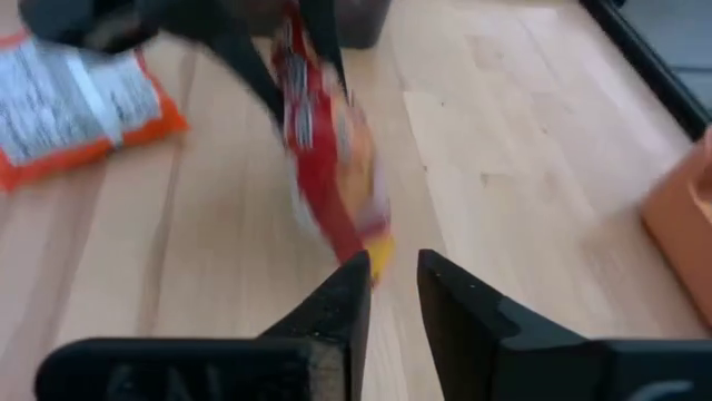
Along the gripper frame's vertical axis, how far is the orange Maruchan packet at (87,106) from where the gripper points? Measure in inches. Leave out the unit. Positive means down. -1.3
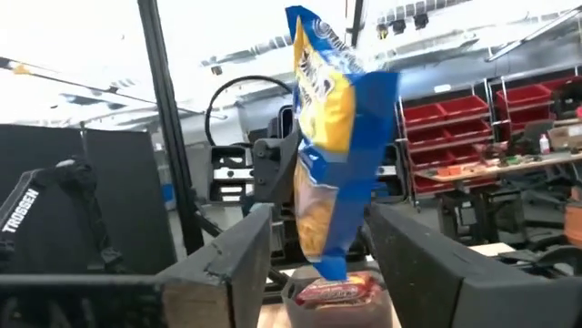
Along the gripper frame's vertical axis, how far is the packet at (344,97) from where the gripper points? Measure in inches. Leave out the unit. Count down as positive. -1.6
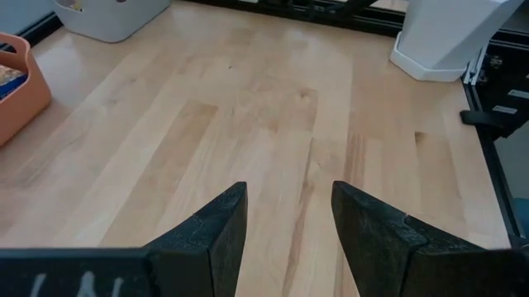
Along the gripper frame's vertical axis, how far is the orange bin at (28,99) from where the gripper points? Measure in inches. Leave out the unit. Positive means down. -0.1
